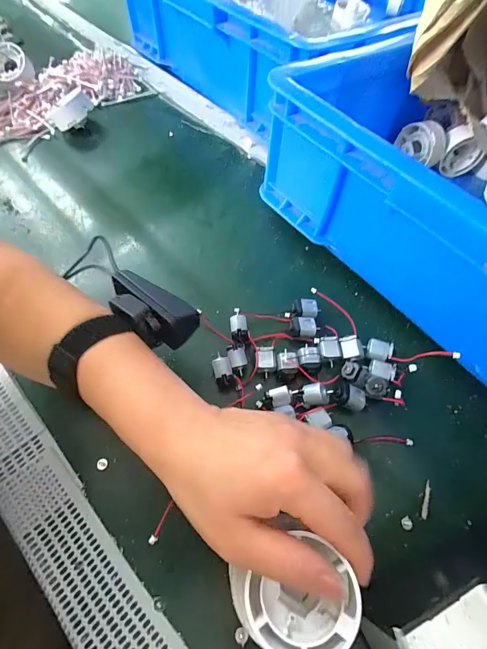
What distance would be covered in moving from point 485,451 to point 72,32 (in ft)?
2.647

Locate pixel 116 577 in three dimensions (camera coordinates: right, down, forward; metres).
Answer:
(-0.088, 0.174, 0.234)

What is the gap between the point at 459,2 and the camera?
0.890ft

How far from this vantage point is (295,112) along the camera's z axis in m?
0.302

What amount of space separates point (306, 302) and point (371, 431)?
12.8 centimetres

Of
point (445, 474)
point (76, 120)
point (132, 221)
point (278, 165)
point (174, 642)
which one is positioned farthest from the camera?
point (76, 120)

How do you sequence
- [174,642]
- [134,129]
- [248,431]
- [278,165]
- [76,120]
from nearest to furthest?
[248,431]
[174,642]
[278,165]
[76,120]
[134,129]

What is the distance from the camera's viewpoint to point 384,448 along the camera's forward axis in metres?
0.285

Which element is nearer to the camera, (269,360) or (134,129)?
(269,360)

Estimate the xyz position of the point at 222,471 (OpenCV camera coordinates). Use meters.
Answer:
(-0.010, 0.071, 0.165)

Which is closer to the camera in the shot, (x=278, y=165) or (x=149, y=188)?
(x=278, y=165)

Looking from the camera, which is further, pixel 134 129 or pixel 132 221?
pixel 134 129

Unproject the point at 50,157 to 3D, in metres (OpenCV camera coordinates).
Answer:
(-0.256, -0.222, 0.459)

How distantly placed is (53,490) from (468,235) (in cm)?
34.3

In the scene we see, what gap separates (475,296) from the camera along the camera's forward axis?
0.882 ft

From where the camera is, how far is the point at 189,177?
0.439 m

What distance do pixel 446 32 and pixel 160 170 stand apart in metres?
0.320

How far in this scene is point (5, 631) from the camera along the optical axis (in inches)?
9.06

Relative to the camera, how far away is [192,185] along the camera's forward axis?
0.431 meters

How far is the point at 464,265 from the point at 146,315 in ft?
0.782

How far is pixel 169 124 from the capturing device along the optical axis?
0.495 meters

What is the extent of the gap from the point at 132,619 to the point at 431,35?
516 mm

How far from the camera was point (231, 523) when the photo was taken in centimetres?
15.7
